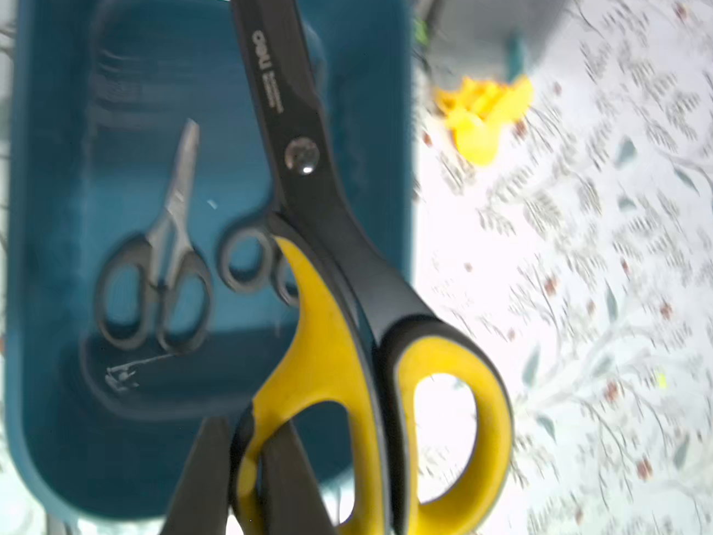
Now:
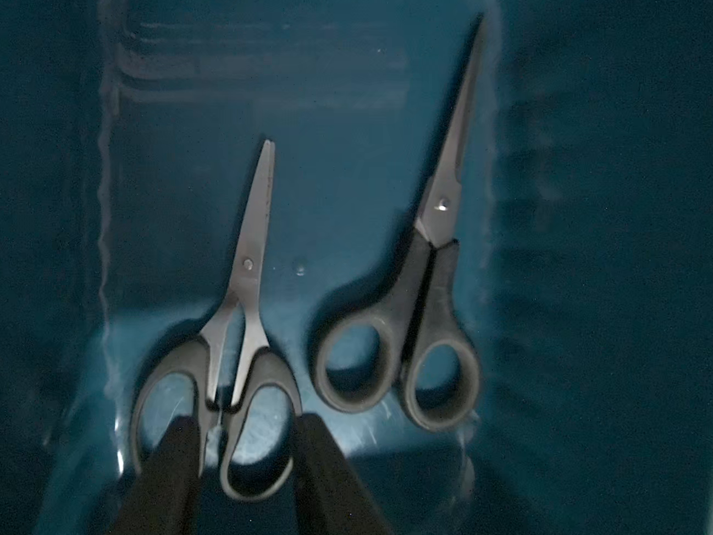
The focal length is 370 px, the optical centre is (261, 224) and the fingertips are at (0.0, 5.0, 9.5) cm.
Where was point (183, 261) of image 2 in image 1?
[133, 197]
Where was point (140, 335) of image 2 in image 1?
[103, 242]
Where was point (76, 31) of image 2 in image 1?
[80, 43]
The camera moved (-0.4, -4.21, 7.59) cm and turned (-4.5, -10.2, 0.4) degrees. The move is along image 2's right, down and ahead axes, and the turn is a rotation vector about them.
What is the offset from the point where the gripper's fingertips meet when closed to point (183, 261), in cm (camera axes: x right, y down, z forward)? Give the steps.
Match in image 1: (133, 197)
Lens distortion: small
Without the rotation = (133, 197) rotated by (4.5, 10.2, -0.4) degrees = (202, 170)
Disparity in y = 170 - 261 = -91 px
Pixels from centre = 170 - 224 = -54 px
Depth = (focal length * move down - pixels from centre * move ahead) / disparity = (370 * (-4.21) - (-54) * 7.59) / (-91) = (-1557.7 - (-409.86)) / (-91) = -1147.84 / (-91) = 12.6 cm
Right of the camera = (x - centre x) * depth / focal length = (183 - 261) * 12.6 / 370 = -2.7 cm
Down from the camera = (y - centre y) * depth / focal length = (261 - 224) * 12.6 / 370 = 1.3 cm
Offset = (right, down, depth) - fingertips = (-2.7, 1.3, 12.6) - (0.0, 5.0, 9.5) = (-2.7, -3.7, 3.1) cm
Between the fingers? no
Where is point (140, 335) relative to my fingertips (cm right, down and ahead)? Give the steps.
Match in image 1: (103, 242)
Lens distortion: small
Without the rotation = (103, 242) rotated by (4.5, 10.2, -0.4) degrees = (176, 213)
Disparity in y = 213 - 335 = -122 px
Pixels from centre = 213 - 224 = -11 px
Depth = (focal length * move down - pixels from centre * move ahead) / disparity = (370 * (-4.21) - (-11) * 7.59) / (-122) = (-1557.7 - (-83.49)) / (-122) = -1474.21 / (-122) = 12.1 cm
Right of the camera ~ -3.9 cm
Down from the camera ~ 3.4 cm
Offset = (right, down, depth) - fingertips = (-3.9, 3.4, 12.1) - (0.0, 5.0, 9.5) = (-3.9, -1.6, 2.6) cm
Between the fingers? no
